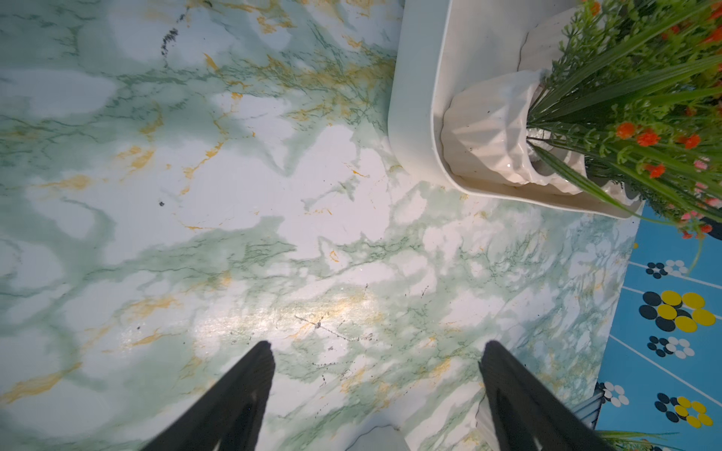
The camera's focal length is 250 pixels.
**The gripper must shift which way to line up with the potted gypsophila at 625,104, left or right?**
right

**Determine if the end effector, advanced 20cm along its pointing direction, would still be short of the potted gypsophila at 625,104.**
no

**Give the up/down error between the gripper's forward axis and the potted gypsophila at 625,104, measured in the wrist camera view. I need it in centimetres.**
7.3cm up

